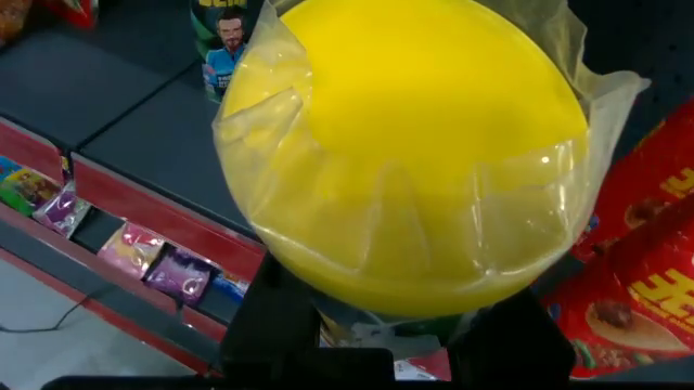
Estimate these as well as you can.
Which one's further back, the point at column 205, row 55 or the point at column 675, row 137? Answer: the point at column 205, row 55
i need the depth for the point at column 46, row 219
Round it. Answer: approximately 72 cm
What's the camera depth reading for the point at column 59, row 325? Round it. Answer: approximately 106 cm
How far into the scene is the point at column 45, row 215, counting from the camera? Round it. Answer: approximately 72 cm
